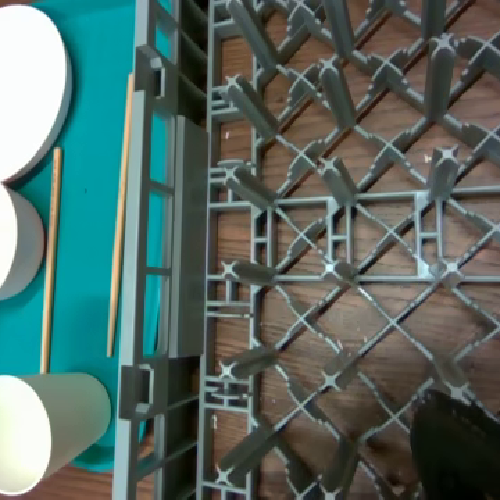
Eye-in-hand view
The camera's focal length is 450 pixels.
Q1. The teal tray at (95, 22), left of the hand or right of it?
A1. left

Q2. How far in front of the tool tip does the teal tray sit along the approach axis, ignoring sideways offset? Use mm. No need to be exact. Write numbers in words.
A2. three hundred ninety-six millimetres

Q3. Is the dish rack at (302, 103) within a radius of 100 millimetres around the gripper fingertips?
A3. no

